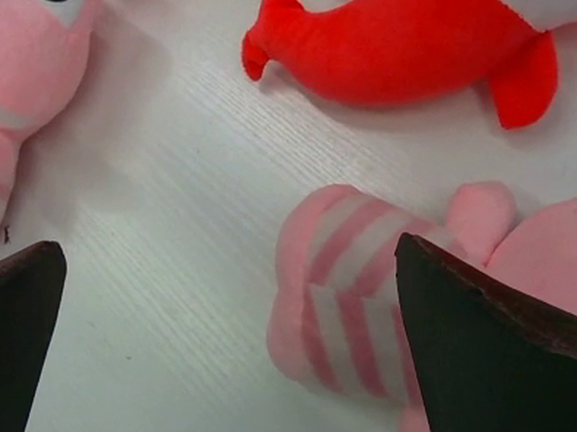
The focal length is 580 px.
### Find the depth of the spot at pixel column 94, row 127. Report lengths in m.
0.349

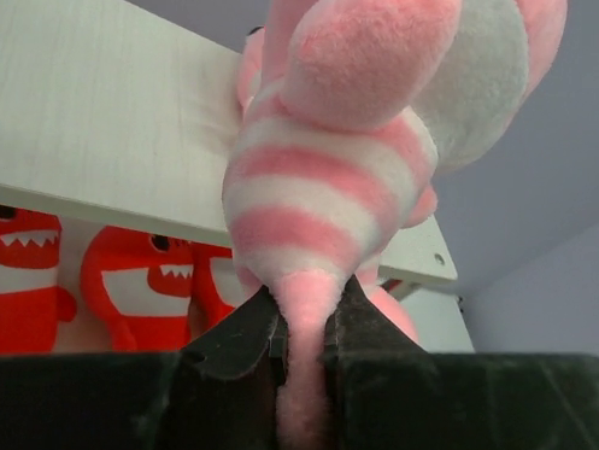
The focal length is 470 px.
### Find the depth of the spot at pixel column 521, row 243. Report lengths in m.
0.916

